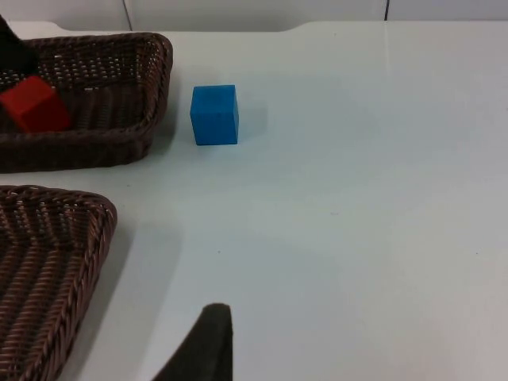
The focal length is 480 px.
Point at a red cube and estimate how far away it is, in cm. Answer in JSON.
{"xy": [32, 103], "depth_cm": 53.1}
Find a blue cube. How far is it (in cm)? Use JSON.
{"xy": [214, 109], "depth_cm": 53.6}
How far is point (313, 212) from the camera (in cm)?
49.6
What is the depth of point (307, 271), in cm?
45.2
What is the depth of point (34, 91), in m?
0.543
